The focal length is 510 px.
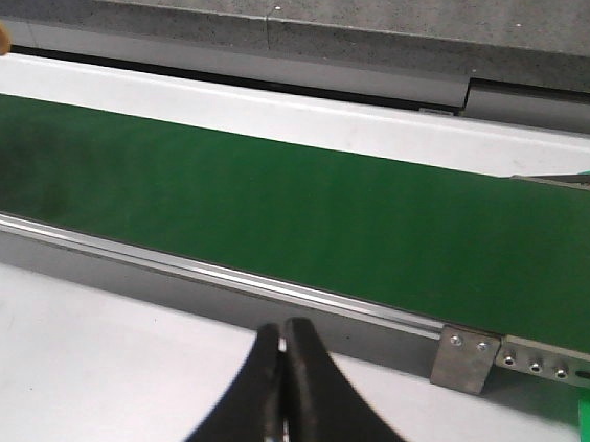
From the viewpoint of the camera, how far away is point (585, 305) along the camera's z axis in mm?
321

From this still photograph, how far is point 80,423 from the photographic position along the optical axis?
0.34m

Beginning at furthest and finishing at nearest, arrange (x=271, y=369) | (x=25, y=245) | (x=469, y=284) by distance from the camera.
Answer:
(x=25, y=245) > (x=469, y=284) > (x=271, y=369)

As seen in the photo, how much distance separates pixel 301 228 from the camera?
1.220 ft

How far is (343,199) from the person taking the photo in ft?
1.29

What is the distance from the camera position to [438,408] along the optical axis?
0.35 m

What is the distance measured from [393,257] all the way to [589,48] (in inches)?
12.38

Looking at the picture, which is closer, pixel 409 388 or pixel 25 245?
pixel 409 388

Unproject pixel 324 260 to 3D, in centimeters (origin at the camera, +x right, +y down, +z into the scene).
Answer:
(2.0, 2.7, 35.0)

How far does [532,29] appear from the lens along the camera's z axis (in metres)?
0.52

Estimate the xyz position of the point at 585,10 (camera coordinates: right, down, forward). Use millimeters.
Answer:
(303, -220, 552)

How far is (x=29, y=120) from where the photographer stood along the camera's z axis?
0.48 meters

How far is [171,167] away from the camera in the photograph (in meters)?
0.42

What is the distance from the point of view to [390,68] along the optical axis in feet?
1.83

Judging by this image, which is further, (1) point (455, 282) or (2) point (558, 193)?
(2) point (558, 193)

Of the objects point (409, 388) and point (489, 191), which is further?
point (489, 191)

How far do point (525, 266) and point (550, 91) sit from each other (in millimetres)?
276

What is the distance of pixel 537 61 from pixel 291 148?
0.26m

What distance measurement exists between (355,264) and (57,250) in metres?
0.26

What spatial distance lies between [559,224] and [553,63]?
0.677ft

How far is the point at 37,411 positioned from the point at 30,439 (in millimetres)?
19

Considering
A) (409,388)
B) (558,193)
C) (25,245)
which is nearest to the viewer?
(409,388)

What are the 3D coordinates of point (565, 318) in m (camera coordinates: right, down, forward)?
(0.161, 0.058, 0.315)
